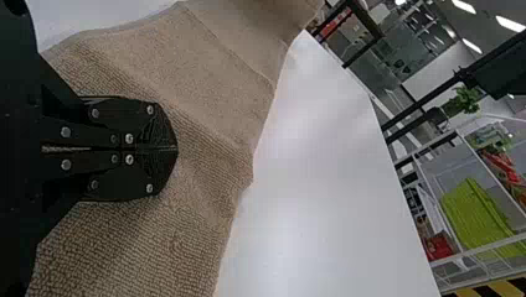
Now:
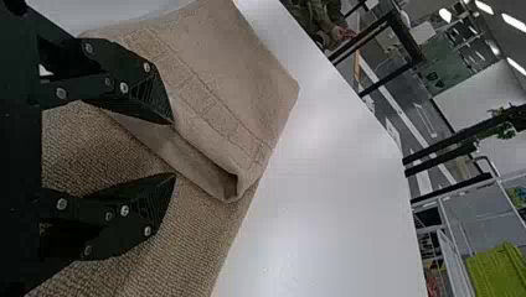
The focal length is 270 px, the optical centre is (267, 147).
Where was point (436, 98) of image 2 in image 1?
[404, 83]
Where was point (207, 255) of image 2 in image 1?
[259, 91]
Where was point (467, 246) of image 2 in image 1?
[442, 194]
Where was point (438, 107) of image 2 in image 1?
[408, 91]
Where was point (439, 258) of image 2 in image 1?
[423, 213]
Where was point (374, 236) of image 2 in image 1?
[353, 129]
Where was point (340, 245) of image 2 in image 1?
[330, 123]
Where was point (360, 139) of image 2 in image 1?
[336, 78]
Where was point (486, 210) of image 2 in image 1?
[454, 161]
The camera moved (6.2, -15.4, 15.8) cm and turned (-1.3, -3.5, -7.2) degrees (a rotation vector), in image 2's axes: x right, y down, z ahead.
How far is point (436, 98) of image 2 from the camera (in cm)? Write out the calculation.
Same point in image 1: (404, 83)
Lens distortion: small
Without the rotation = (404, 83) rotated by (1.3, 3.5, 7.2) degrees = (434, 94)
Shift in y = 94 - 98 = -4 px, too small to triangulate
Depth ≈ 856.7 cm
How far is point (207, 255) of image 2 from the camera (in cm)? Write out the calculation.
Same point in image 1: (259, 91)
Lens distortion: small
Without the rotation = (259, 91) rotated by (1.3, 3.5, 7.2) degrees = (283, 85)
Shift in y = 85 - 255 = -170 px
Pixels from centre = 85 - 147 = -62 px
Depth = (focal length × move down - pixels from centre × move ahead) / shift = (270 × (-15.4) - (-62) × 15.8) / (-170) = (-4158 - (-979.6)) / (-170) = -3178.4 / (-170) = 18.7 cm
